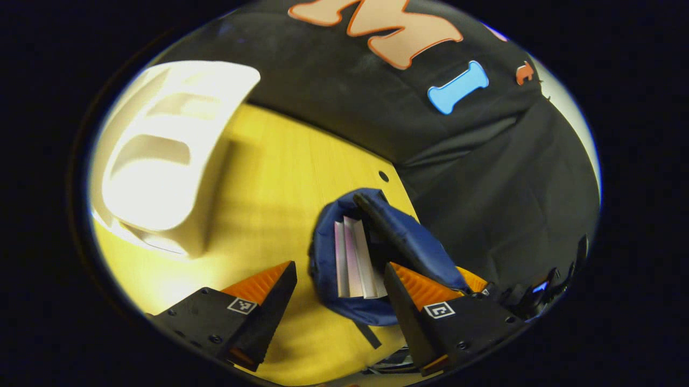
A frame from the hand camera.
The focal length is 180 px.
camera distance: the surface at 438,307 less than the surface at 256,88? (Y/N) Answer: Y
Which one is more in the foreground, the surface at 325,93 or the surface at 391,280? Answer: The surface at 391,280
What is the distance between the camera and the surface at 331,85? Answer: 34.4 centimetres
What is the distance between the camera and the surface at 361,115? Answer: 45.3 centimetres
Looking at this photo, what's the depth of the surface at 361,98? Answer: 39.2 centimetres
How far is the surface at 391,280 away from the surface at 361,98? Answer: 46.2 centimetres
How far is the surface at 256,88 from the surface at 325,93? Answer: 18.2 centimetres
